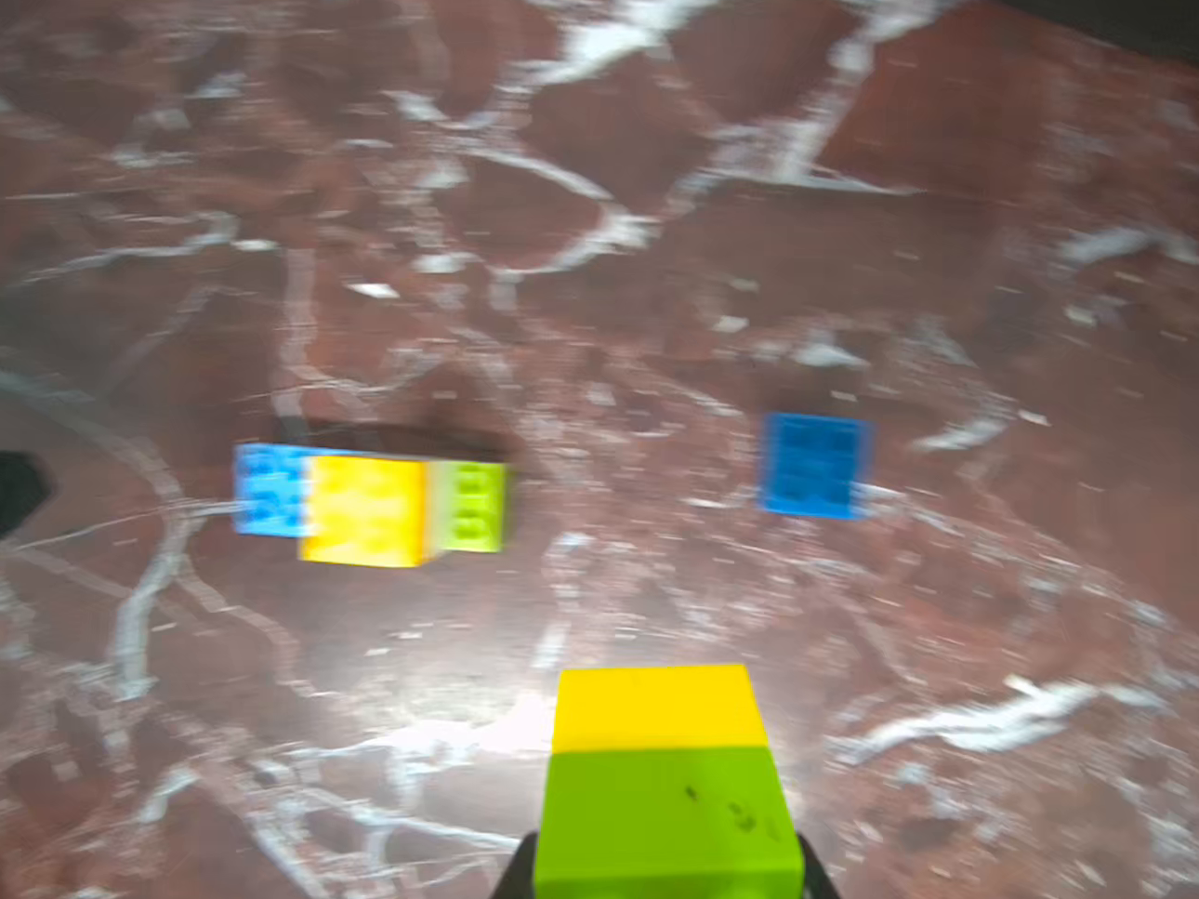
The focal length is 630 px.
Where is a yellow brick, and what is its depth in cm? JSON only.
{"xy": [659, 707], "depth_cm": 9.8}
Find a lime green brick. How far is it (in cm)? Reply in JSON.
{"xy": [671, 866], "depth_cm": 7.3}
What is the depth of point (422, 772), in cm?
26.5
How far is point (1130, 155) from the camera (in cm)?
23.9
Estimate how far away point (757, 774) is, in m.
0.09
